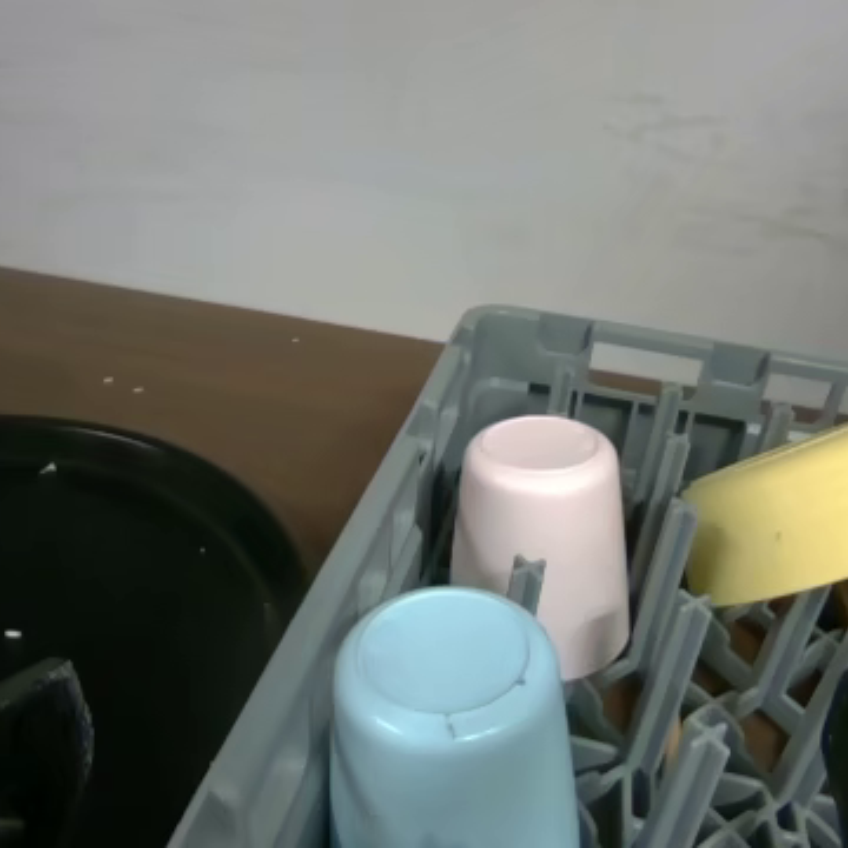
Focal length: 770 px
how far is the hand from the upturned blue cup seen at (453, 710) at the finger tips
In mm, please. A rough figure will do. Answer in JSON.
=> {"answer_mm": 89}
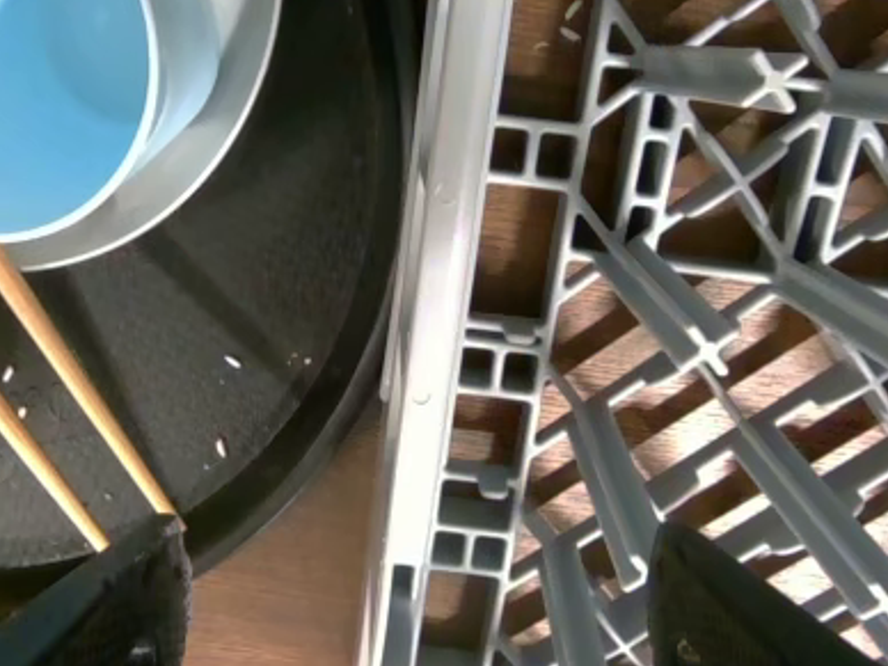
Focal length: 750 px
how far is the hand from the rack seen at (779, 218) at the finger tips
In mm, please. A rough figure will do. Answer in JSON.
=> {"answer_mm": 174}
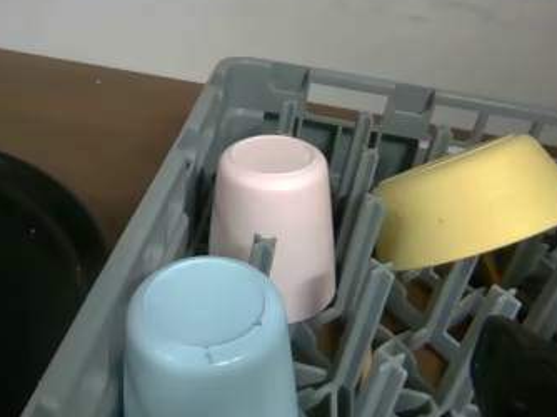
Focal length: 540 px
how far is the hand from the blue cup seen at (209, 342) at the finger tips
In mm, please. A rough figure will do. Answer in JSON.
=> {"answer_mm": 89}
